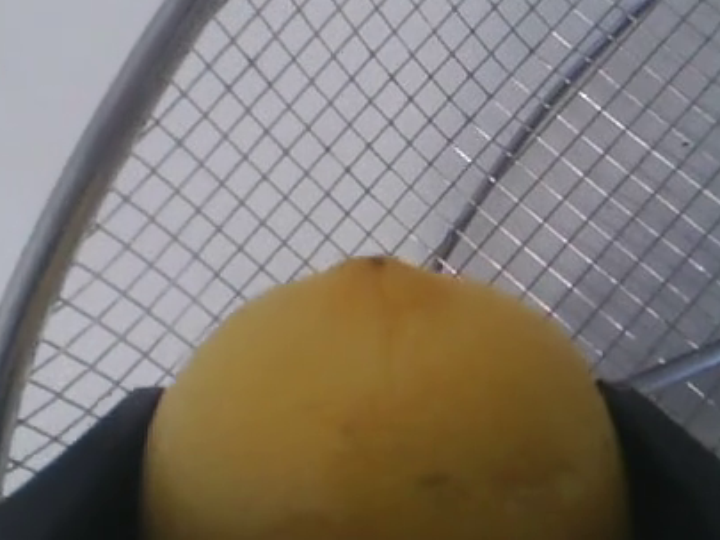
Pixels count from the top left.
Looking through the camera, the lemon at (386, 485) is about 8 centimeters away.
